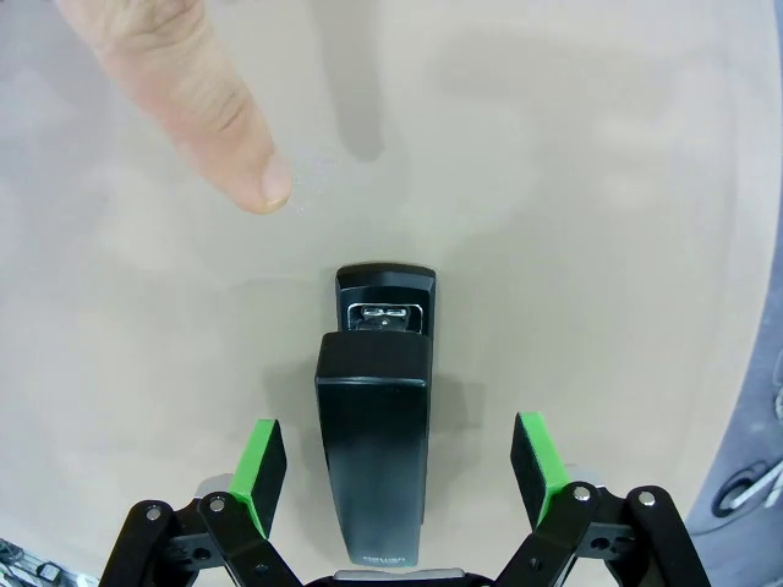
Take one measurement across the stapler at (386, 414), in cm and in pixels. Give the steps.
Actual size ≈ 2.8 cm
Edge pixels: (318, 411), (430, 416)
Apparent size = √((430 - 318)² + (416 - 411)²) = 112 px
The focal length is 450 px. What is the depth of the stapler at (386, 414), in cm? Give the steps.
Depth = focal length · actual size / apparent size = 450 · 2.8 / 112 = 11.2 cm
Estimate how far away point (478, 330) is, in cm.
15.5
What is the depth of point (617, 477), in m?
0.180
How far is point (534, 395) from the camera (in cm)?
16.4
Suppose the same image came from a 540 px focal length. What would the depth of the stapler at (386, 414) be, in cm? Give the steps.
Depth = focal length · actual size / apparent size = 540 · 2.8 / 112 = 13.5 cm
